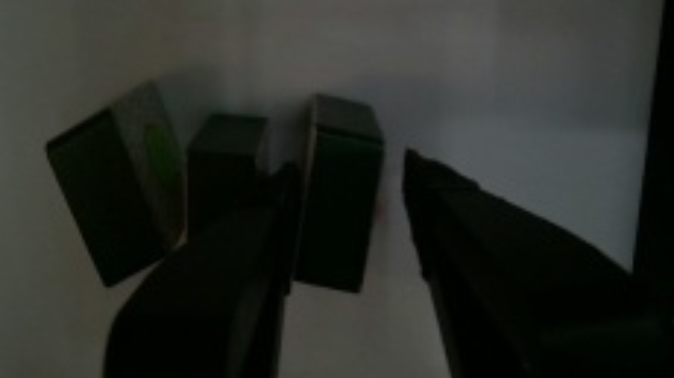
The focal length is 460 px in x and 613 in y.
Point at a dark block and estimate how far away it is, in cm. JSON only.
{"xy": [344, 142], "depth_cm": 12.7}
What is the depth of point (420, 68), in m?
0.157
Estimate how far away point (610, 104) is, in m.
0.161
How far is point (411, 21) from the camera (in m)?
0.154
